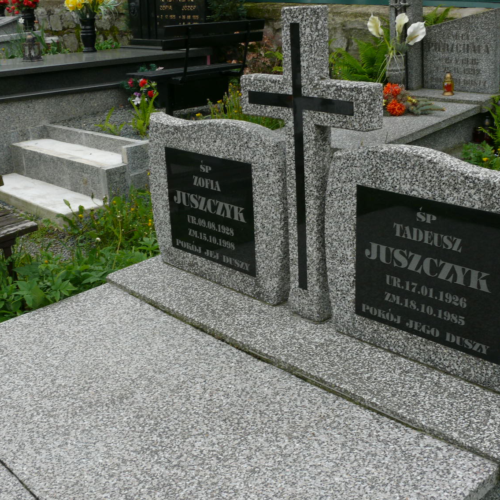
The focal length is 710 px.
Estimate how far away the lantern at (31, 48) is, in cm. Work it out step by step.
Edge pixels: (31, 32), (31, 61)
True size ~ 22.7 cm
Size in the image = 61 - 32 = 29 px
Distance = focal length * true size / size in the image = 710 * 22.7 / 29 = 555.8 cm
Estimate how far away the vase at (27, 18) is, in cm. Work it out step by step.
Edge pixels: (27, 8), (30, 31)
True size ~ 24.9 cm
Size in the image = sqrt((30 - 27)**2 + (31 - 8)**2) = 23 px
Distance = focal length * true size / size in the image = 710 * 24.9 / 23 = 768.7 cm
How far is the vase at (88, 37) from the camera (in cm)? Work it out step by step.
Edge pixels: (87, 17), (89, 52)
True size ~ 32.1 cm
Size in the image = sqrt((89 - 87)**2 + (52 - 17)**2) = 35 px
Distance = focal length * true size / size in the image = 710 * 32.1 / 35 = 651.2 cm
